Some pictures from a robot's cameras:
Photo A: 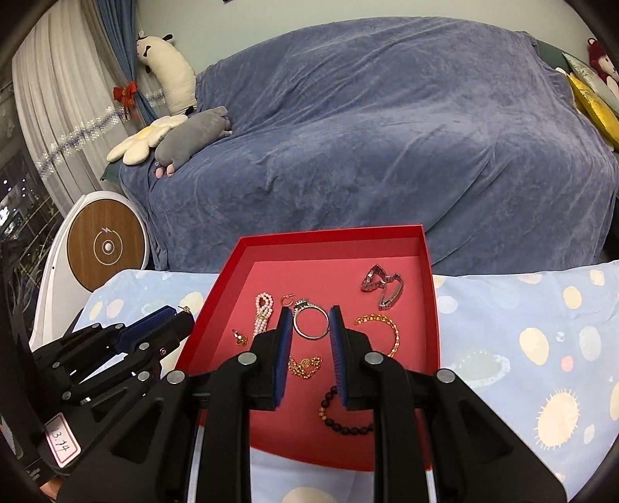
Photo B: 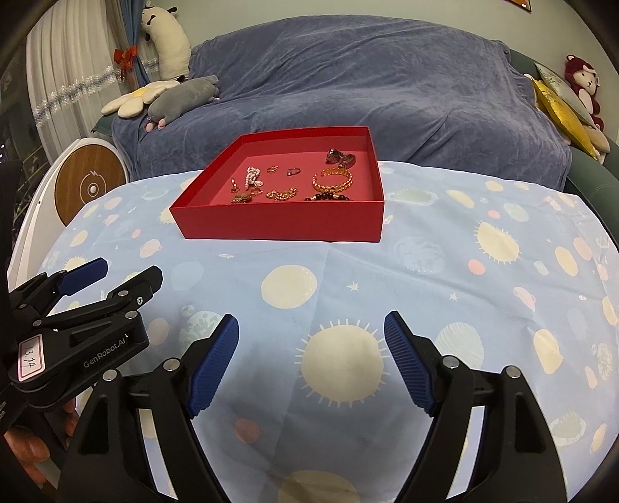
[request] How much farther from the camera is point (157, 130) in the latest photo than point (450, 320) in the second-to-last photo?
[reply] 0.687 m
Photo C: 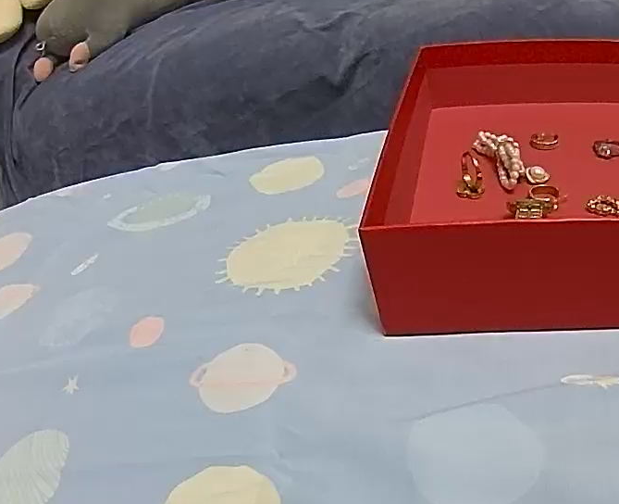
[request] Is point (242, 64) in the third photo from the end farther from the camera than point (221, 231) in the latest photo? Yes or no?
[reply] yes
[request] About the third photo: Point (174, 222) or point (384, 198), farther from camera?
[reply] point (174, 222)
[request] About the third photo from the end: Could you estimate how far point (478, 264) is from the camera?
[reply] 0.604 m
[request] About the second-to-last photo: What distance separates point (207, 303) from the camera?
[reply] 0.209 m
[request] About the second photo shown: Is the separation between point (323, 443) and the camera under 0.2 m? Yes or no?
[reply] yes
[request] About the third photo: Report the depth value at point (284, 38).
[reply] 0.848 m
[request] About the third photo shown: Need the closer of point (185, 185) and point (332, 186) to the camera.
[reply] point (332, 186)
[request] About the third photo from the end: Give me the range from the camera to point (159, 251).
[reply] 1.080 m
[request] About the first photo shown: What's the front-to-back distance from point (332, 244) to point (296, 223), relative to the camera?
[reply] 0.491 m
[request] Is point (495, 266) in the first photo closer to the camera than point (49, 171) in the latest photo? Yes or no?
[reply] yes
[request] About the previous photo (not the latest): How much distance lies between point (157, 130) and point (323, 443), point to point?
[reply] 1.306 m
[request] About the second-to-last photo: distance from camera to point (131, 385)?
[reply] 0.058 m
